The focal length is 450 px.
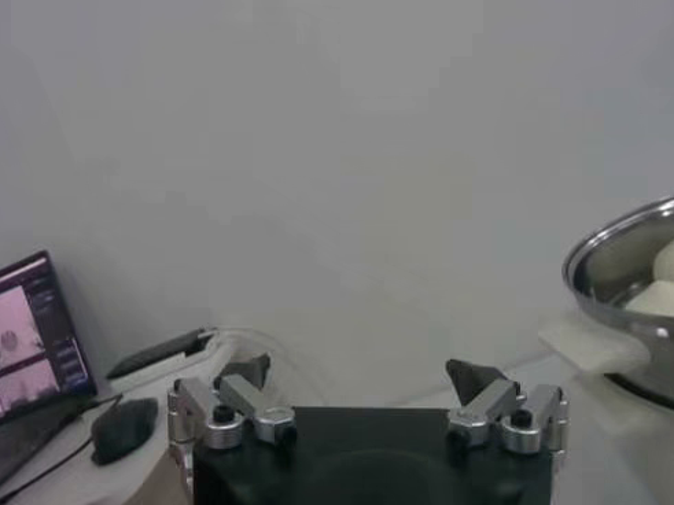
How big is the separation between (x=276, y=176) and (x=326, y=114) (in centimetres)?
11.6

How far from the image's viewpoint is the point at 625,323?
1.025 feet

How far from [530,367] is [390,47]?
1.652ft

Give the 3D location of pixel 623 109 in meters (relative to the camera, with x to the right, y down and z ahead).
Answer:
(0.381, -0.190, 0.590)

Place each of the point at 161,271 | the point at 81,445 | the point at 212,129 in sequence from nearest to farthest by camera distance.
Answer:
the point at 81,445, the point at 212,129, the point at 161,271

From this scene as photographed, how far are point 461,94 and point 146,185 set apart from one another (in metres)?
0.492

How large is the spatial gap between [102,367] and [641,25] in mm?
960

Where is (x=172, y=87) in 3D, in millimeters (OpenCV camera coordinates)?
(-244, -245, 671)

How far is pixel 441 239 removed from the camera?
0.667 metres

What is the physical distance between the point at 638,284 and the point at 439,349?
31.6cm

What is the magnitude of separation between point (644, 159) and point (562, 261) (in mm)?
171

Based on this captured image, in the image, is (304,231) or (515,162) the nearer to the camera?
(515,162)

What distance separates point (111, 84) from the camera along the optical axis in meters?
0.681

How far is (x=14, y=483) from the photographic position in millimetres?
507

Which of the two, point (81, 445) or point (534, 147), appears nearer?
point (81, 445)

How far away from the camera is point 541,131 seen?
0.614 meters

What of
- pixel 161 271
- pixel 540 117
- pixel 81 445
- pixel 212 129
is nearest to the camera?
pixel 81 445

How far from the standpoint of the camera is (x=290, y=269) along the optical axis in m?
0.707

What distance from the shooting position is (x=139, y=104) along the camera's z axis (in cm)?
68.2

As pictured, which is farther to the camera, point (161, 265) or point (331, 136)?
point (161, 265)

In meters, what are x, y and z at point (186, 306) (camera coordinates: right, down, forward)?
(-0.248, 0.089, 0.744)

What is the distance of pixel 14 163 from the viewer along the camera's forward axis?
728mm

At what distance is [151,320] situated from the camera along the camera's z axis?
759 millimetres
